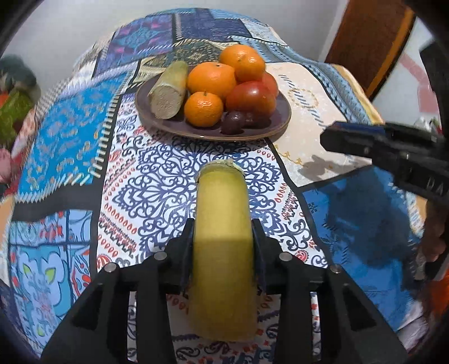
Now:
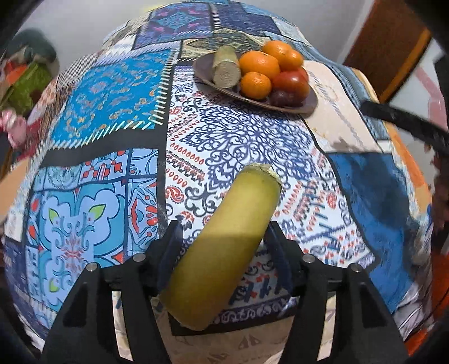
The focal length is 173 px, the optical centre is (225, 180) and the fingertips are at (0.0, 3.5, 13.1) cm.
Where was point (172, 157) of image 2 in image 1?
[104, 220]
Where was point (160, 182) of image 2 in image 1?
[92, 251]
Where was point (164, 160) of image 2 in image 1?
[96, 225]
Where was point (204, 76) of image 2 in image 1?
[143, 107]
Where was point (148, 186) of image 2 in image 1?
[82, 254]
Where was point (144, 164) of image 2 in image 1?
[79, 229]
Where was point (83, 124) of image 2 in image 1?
[40, 174]
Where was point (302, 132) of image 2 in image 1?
[266, 165]
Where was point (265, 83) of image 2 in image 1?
[212, 105]
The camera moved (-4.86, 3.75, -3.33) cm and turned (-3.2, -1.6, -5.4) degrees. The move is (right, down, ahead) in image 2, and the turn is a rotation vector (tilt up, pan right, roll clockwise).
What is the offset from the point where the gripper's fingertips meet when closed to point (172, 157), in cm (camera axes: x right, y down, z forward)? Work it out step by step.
Match in image 1: (104, 220)
Lens distortion: too large to triangulate
Depth ~ 14.5 cm
Right of the camera ~ -4.6 cm
Down from the camera ~ -2.1 cm
Offset = (right, down, depth) - fingertips = (-4.6, -2.1, 14.5) - (0.0, 3.5, 13.1) = (-4.6, -5.6, 1.4) cm
Would the fingertips close on that exact spot? no
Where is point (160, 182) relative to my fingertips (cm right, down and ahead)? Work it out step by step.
Match in image 1: (92, 251)
Lens distortion: too large to triangulate
Depth ~ 13.1 cm
Right of the camera ~ -5.1 cm
Down from the camera ~ 0.2 cm
Offset = (right, down, depth) - fingertips = (-5.1, 0.2, 13.1) - (0.0, 3.5, 13.1) = (-5.1, -3.3, 0.0) cm
Would the fingertips close on that exact spot? no
